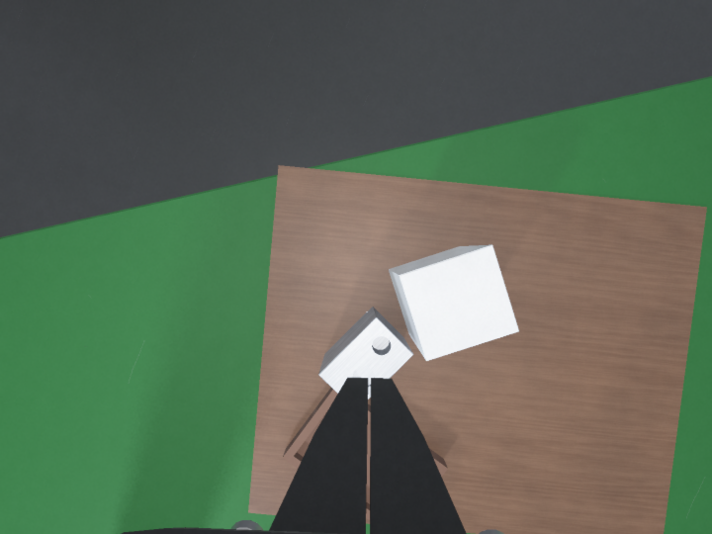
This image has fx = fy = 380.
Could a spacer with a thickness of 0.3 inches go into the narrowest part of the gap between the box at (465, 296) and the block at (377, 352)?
No
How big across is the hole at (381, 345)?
0.6 inches
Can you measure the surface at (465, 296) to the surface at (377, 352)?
3.2 inches
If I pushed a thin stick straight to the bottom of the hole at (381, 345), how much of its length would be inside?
0.6 inches
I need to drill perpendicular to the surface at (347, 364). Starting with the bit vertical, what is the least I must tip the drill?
0 deg
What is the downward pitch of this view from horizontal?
88 deg
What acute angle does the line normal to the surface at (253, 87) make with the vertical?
0 deg
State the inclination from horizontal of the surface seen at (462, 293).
0 deg
